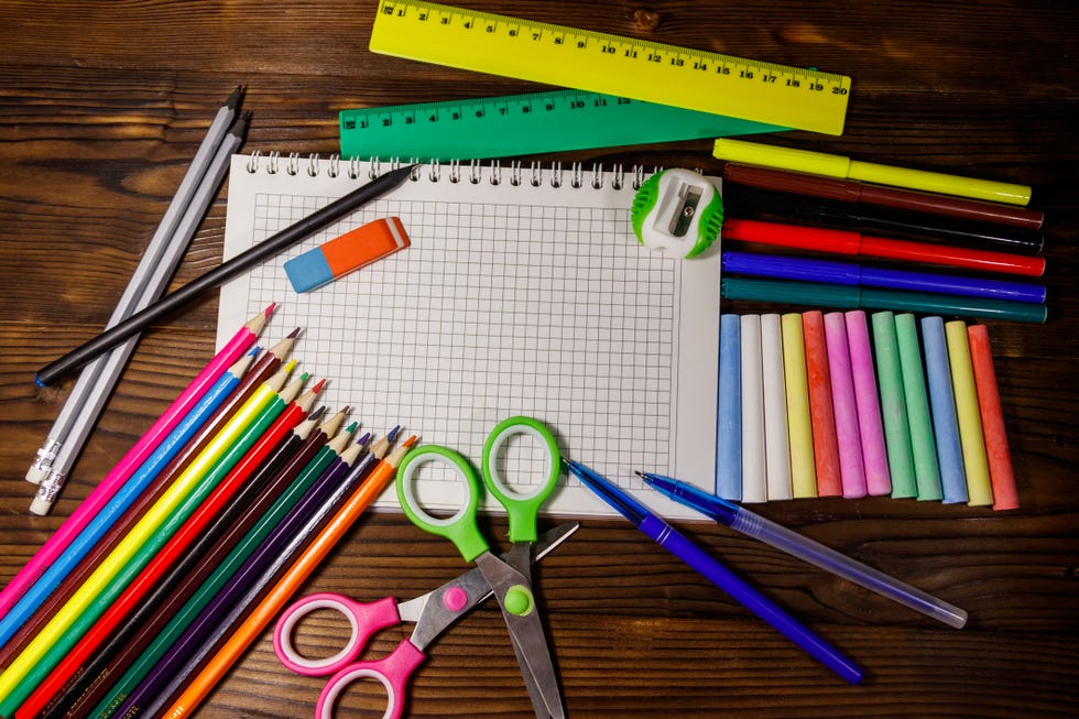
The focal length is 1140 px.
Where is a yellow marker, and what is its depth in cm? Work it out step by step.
Pixel: (869, 171)
Edges: (715, 146), (1030, 197)
Apparent size = sqrt((1030 - 715)**2 + (197 - 146)**2) = 319 px
Real size ~ 13.9 cm
Distance = focal length * real size / apparent size = 1140 * 13.9 / 319 = 49.7 cm
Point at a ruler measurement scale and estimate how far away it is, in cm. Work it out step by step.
Pixel: (524, 127)
Edges: (342, 133), (778, 127)
Apparent size = sqrt((778 - 342)**2 + (133 - 127)**2) = 436 px
Real size ~ 19.0 cm
Distance = focal length * real size / apparent size = 1140 * 19.0 / 436 = 49.7 cm
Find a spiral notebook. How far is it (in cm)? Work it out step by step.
Pixel: (496, 318)
Edges: (227, 221), (716, 393)
Apparent size = sqrt((716 - 227)**2 + (393 - 221)**2) = 518 px
Real size ~ 22.0 cm
Distance = focal length * real size / apparent size = 1140 * 22.0 / 518 = 48.4 cm
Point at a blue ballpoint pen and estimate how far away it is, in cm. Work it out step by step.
Pixel: (805, 549)
Edges: (638, 472), (966, 622)
Apparent size = sqrt((966 - 638)**2 + (622 - 472)**2) = 361 px
Real size ~ 14.8 cm
Distance = focal length * real size / apparent size = 1140 * 14.8 / 361 = 46.7 cm
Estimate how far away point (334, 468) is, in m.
0.459
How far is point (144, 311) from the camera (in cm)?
46.8
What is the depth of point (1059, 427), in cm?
48.9
